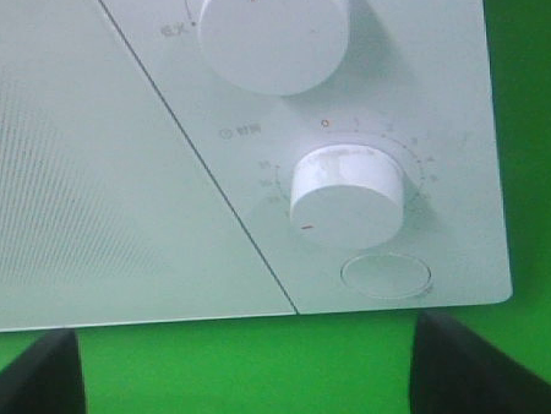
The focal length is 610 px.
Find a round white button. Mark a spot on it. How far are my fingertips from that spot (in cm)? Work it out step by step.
Where the fingertips would meet: at (233, 364), depth ≈ 12.0 cm
Round white button: at (273, 18), depth ≈ 14.3 cm
Ahead = object depth - fingertip depth = 14.3 - 12.0 = 2.3 cm
Right of the fingertips ≈ 0.9 cm
Down from the fingertips ≈ -7.5 cm
Distance = √(ahead² + right² + down²) = √(2.3² + 0.9² + (-7.5)²) = 7.9 cm
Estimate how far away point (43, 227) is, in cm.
25.2
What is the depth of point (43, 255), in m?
0.270
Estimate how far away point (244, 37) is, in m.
0.148
